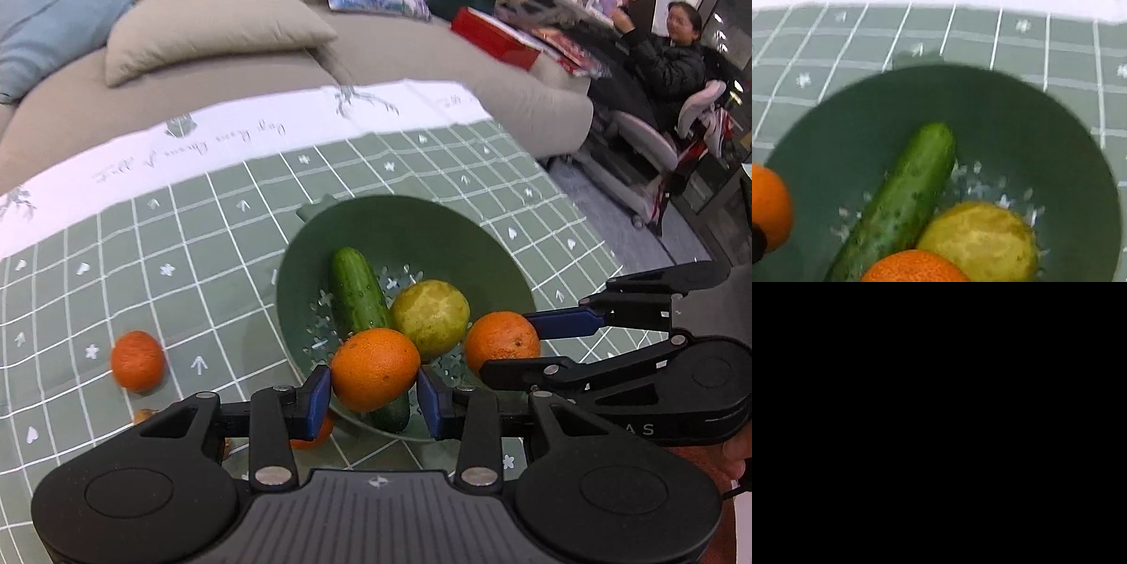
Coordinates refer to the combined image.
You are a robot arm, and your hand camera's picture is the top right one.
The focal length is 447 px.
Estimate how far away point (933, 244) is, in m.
0.239
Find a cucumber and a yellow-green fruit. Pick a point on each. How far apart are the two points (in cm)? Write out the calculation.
Cucumber: pixel (892, 213), depth ≈ 25.3 cm
Yellow-green fruit: pixel (982, 249), depth ≈ 22.5 cm
Difference across the image ≈ 5.0 cm
Depth difference = 25.3 - 22.5 = 2.8 cm
Total distance = sqrt(difference across the image^2 + depth difference^2) = sqrt(5.0^2 + 2.8^2) = 5.7 cm
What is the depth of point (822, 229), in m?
0.288
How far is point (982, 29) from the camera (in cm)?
40.5
